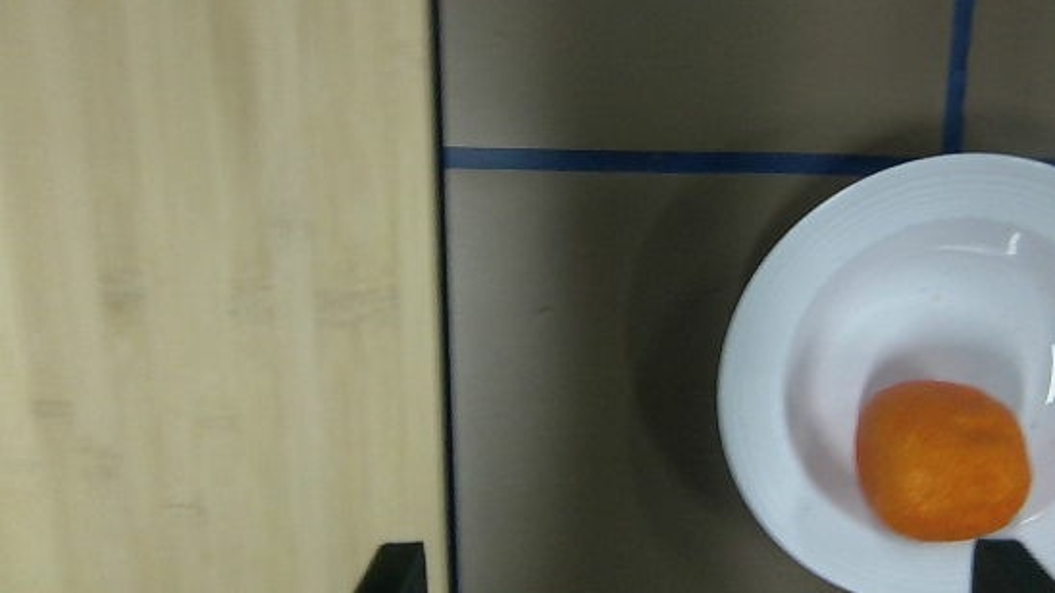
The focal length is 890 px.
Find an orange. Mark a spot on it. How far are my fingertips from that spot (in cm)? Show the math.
Where the fingertips would meet: pixel (690, 564), depth ≈ 16.0 cm
Orange: pixel (944, 466), depth ≈ 38.1 cm
Forward = object depth - fingertip depth = 38.1 - 16.0 = 22.1 cm
Right of the fingertips ≈ 12.5 cm
Down from the fingertips ≈ 3.8 cm
Total distance = √(forward² + right² + down²) = √(22.1² + 12.5² + 3.8²) = 25.7 cm
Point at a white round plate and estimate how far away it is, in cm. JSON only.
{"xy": [990, 270], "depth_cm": 42.8}
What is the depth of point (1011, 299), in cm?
43.5
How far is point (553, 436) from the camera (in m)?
0.445
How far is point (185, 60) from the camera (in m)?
0.384
